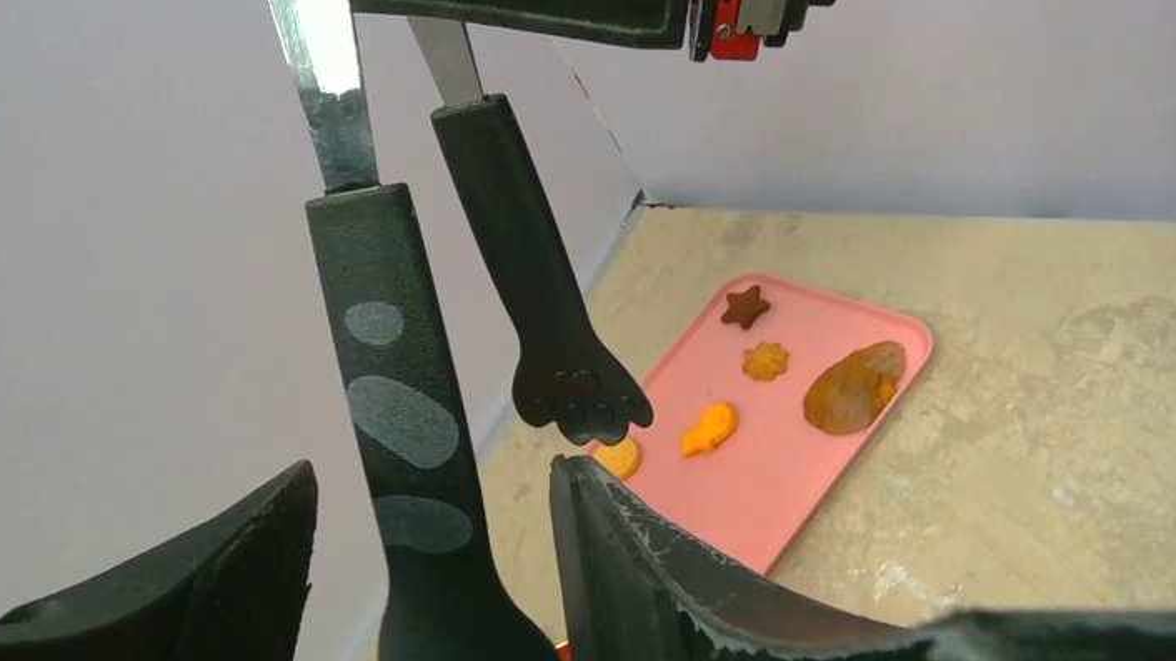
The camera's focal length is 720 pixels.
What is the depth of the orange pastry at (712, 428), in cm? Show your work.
Actual size: about 6.1 cm
Edge pixels: (686, 455), (733, 408)
Size in the image = sqrt((733 - 686)^2 + (455 - 408)^2) = 66 px
Depth = focal length * actual size / size in the image = 720 * 6.1 / 66 = 66.5 cm
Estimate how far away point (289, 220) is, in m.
0.665
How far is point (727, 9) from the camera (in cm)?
11.6
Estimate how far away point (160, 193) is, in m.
0.593
